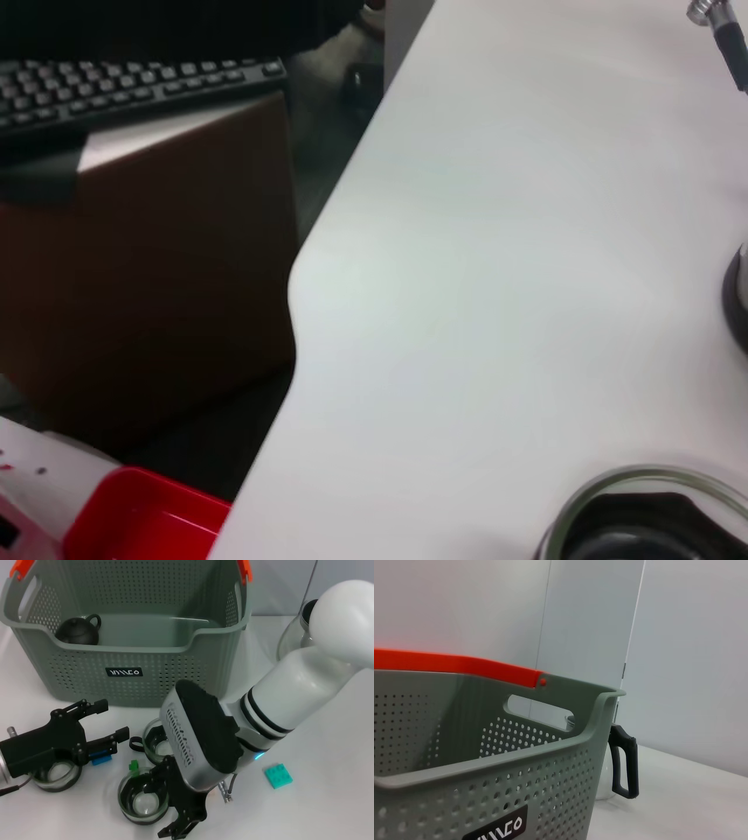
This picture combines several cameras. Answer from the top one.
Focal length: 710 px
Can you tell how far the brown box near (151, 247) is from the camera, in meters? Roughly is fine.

0.72 m

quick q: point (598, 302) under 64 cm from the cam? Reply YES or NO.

YES

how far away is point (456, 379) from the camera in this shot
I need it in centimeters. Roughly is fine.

28 cm

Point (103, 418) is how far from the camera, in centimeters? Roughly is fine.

89 cm

